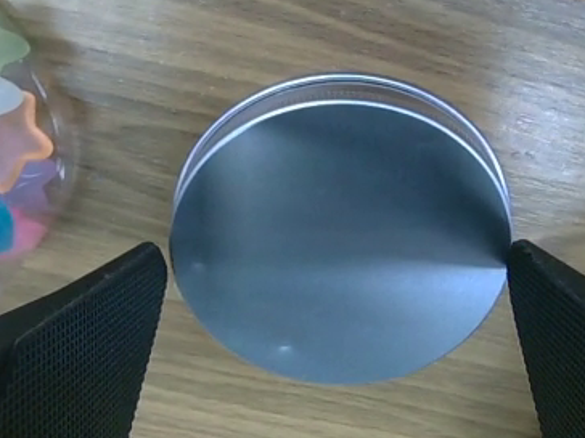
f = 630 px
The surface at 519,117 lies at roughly 0.14 metres from the camera.
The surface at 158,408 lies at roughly 0.20 metres from the camera.
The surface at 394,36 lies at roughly 0.13 metres from the camera.
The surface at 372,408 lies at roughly 0.19 metres from the camera.
